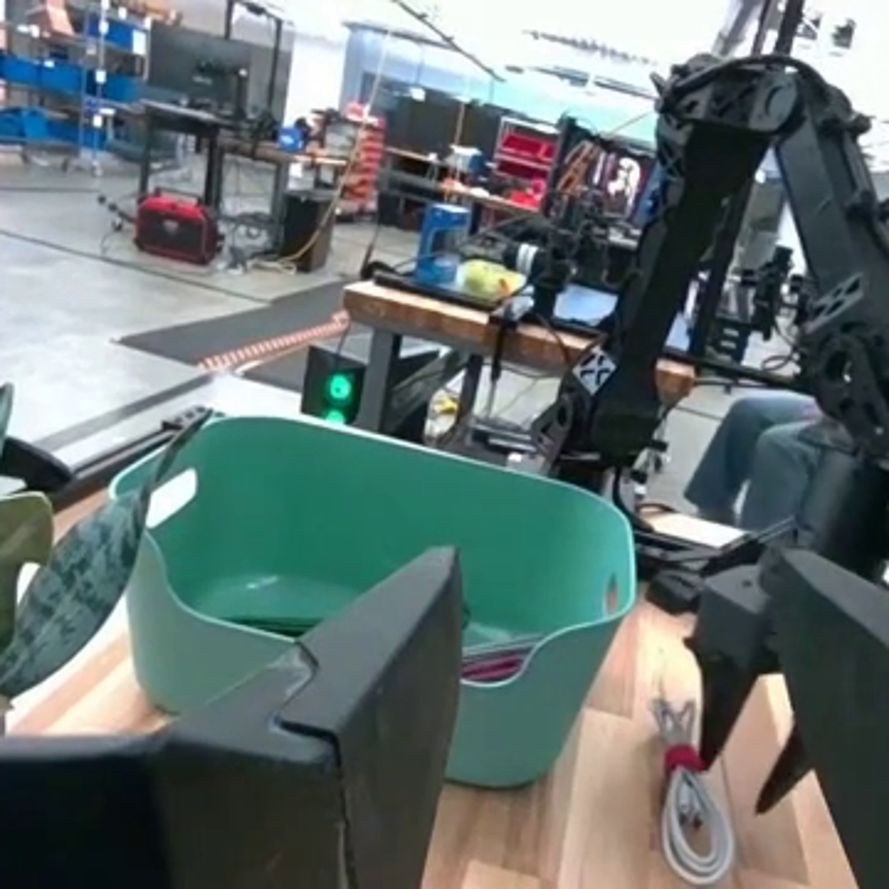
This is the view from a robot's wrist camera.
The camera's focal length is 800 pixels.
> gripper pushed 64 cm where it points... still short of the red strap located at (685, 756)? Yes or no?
no
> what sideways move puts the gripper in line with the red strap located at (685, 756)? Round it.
6 cm to the right
